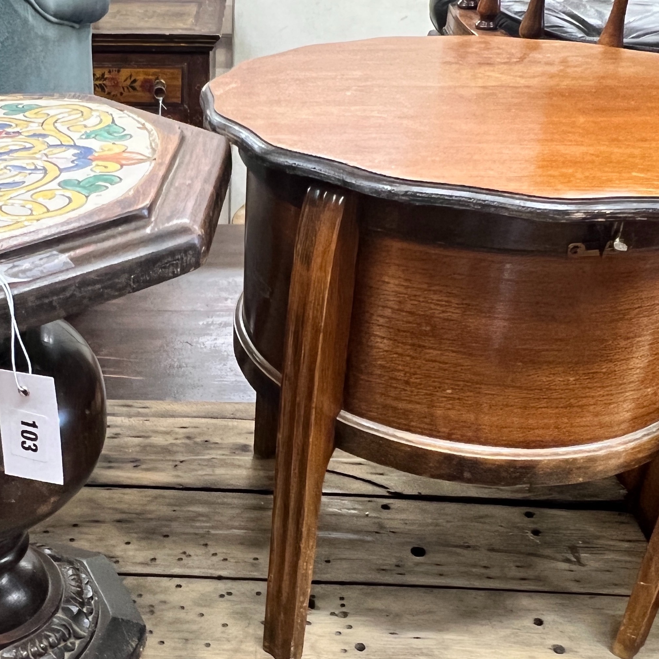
Operator: How far does the camera sit from the surface at x=602, y=403? Answer in a sentence.
Robot: The surface at x=602, y=403 appears at a camera distance of 76.0 centimetres.
Operator: What distance separates the tapered wooden leg at x=307, y=405 from the camera? Answer in a sentence.
Robot: The scene depth at the tapered wooden leg at x=307, y=405 is 76.3 centimetres.
Operator: How far back from the lens is the scalloped table top edge? Answer in a sentence.
Robot: The estimated depth of the scalloped table top edge from the camera is 75.1 centimetres.
Operator: Please tell me the depth of the white auction tag as seen from the camera. Answer in a sentence.
Robot: In this image, the depth of the white auction tag is roughly 67.6 centimetres.
